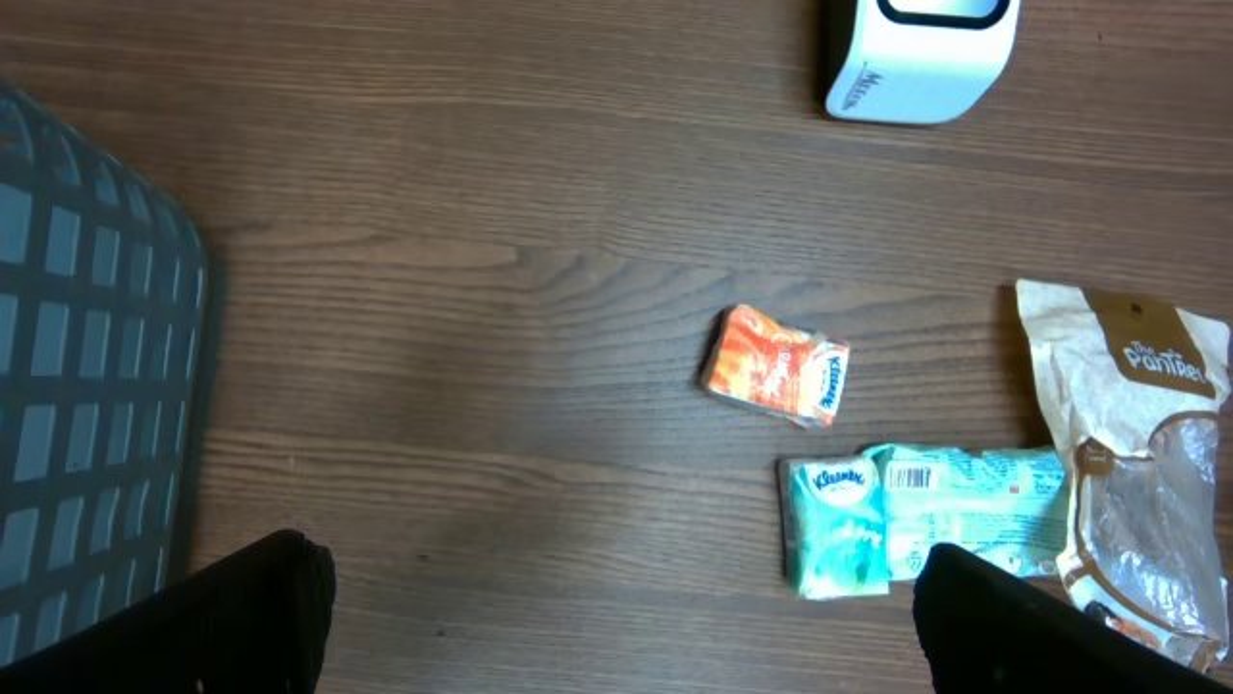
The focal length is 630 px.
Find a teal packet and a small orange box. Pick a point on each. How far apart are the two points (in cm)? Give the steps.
Teal packet: at (829, 488), depth ≈ 34.6 cm
Small orange box: at (777, 369), depth ≈ 34.7 cm
Difference in the image plane ≈ 7.2 cm
Depth difference = 34.7 - 34.6 = 0.1 cm
Total distance = sqrt(difference in the image plane^2 + depth difference^2) = sqrt(7.2^2 + 0.1^2) = 7.2 cm
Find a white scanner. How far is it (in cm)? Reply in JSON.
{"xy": [918, 49], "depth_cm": 33.4}
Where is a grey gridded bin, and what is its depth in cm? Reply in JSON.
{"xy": [101, 241], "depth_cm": 23.9}
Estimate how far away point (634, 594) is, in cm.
36.3
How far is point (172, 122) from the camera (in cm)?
36.9
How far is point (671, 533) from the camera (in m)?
0.367
